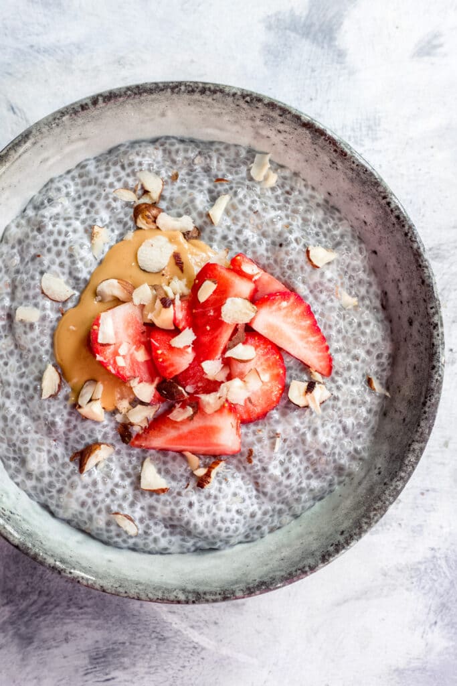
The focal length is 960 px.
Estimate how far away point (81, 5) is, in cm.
33.0
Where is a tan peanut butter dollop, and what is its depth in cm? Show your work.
Position in the image: (91, 308)
Endpoints: (65, 378), (173, 231)
Size in the image = sqrt((173 - 65)^2 + (378 - 231)^2) = 182 px
Actual size: about 5.6 cm
Depth = focal length * actual size / size in the image = 960 * 5.6 / 182 = 29.5 cm
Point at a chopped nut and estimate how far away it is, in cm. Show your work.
Position in the image: (92, 455)
Endpoints: (70, 461), (112, 446)
Size in the image = sqrt((112 - 70)^2 + (461 - 446)^2) = 45 px
Actual size: about 1.4 cm
Depth = focal length * actual size / size in the image = 960 * 1.4 / 45 = 29.9 cm
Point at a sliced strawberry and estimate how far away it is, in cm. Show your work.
Position in the image: (195, 433)
Endpoints: (130, 441), (239, 430)
Size in the image = sqrt((239 - 130)^2 + (441 - 430)^2) = 110 px
Actual size: about 3.4 cm
Depth = focal length * actual size / size in the image = 960 * 3.4 / 110 = 29.7 cm
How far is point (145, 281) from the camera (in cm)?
29.6
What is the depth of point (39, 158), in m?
0.29
